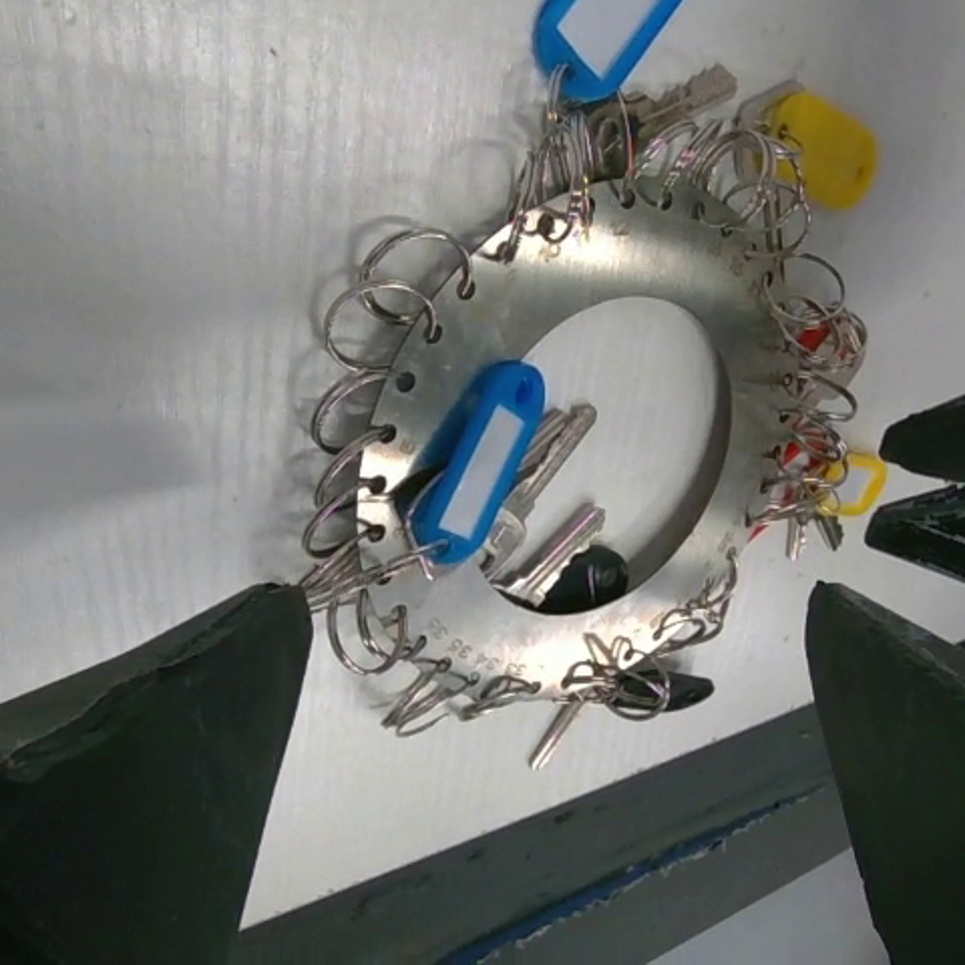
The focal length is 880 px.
Prompt: To make the yellow tag near (841, 149)'s bounding box enclose the silver key near (527, 584) as well, do you extend it on the right or left side?
Response: Left.

Prompt: In a NumPy image array indexed as img[row, col] with row 0 at the top, is the row index of the blue-tagged key near (493, 423) smaller than that of the yellow tag near (841, 149)?
Response: No.

Prompt: Is the gripper's right side, from the camera's view, the side facing the yellow tag near (841, 149)?
Response: Yes.

